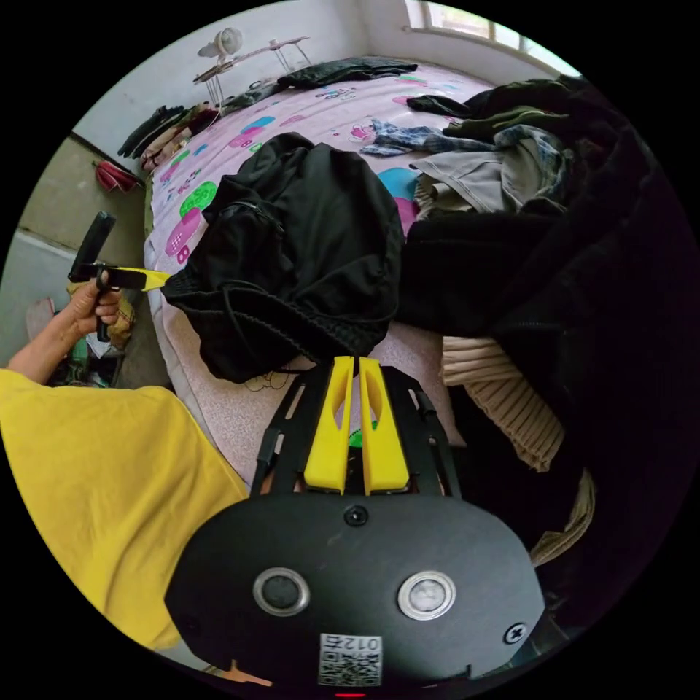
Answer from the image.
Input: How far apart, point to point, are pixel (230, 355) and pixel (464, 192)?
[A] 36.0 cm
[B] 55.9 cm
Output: A
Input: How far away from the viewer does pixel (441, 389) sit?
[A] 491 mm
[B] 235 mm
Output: B
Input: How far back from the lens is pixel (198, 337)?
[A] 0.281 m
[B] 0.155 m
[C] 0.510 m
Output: A
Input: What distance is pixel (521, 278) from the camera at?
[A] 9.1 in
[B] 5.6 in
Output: B
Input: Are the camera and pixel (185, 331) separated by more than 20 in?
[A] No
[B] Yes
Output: A
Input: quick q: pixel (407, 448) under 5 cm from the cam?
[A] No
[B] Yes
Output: A
